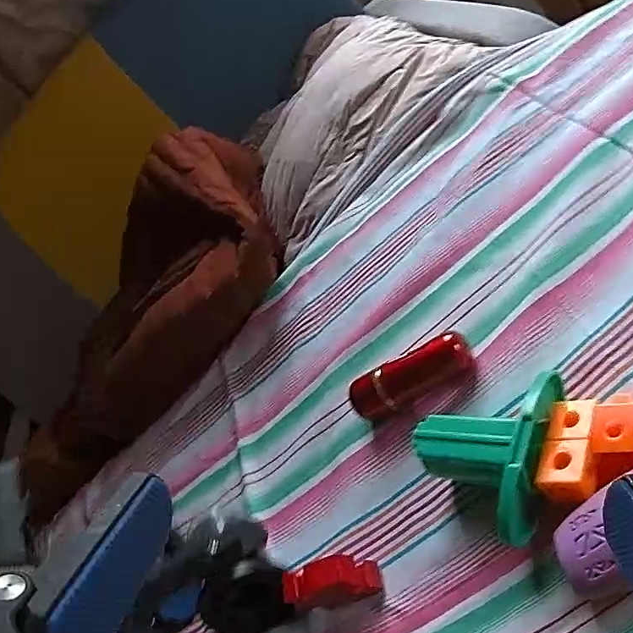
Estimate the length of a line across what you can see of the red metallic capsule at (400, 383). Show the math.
Physical size ~ 7.3 cm
Edge pixels: (353, 408), (469, 348)
Size in pixels = sqrt((469 - 353)**2 + (408 - 348)**2) = 131 px
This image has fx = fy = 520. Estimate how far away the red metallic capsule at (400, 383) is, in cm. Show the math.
Depth = focal length * physical size / size in pixels = 520 * 7.3 / 131 = 29.0 cm
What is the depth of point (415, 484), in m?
0.258
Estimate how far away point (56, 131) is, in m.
0.765
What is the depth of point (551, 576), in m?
0.190
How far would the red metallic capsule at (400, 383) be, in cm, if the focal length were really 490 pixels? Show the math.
Depth = focal length * physical size / size in pixels = 490 * 7.3 / 131 = 27.3 cm
